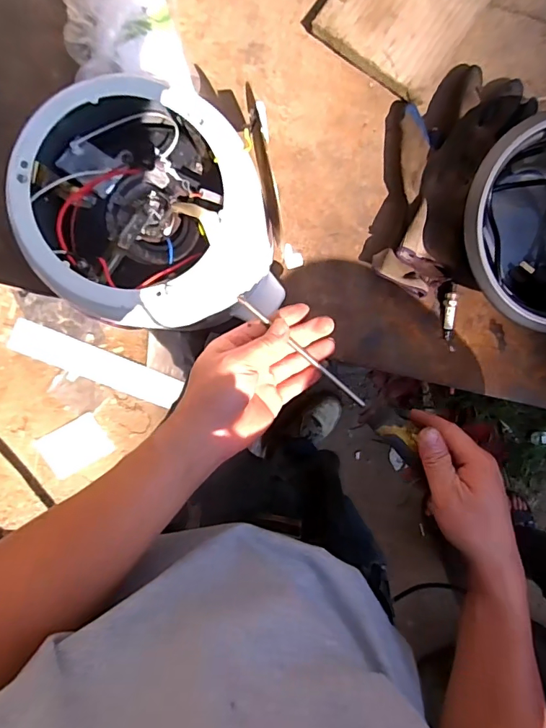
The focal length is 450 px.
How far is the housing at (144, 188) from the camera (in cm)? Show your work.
Opposite edges: (5, 202), (265, 202)
Actual span ≈ 22.7 cm
Span in pixels = 265 - 5 = 260 px
Distance from the camera = focal length × actual span / span in pixels = 450 × 22.7 / 260 = 39.3 cm
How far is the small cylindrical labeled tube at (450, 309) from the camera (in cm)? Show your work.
Opposite edges: (452, 284), (448, 342)
Actual span ≈ 6.6 cm
Span in pixels = √((452 - 448)² + (342 - 284)²) = 58 px
Distance from the camera = focal length × actual span / span in pixels = 450 × 6.6 / 58 = 51.2 cm
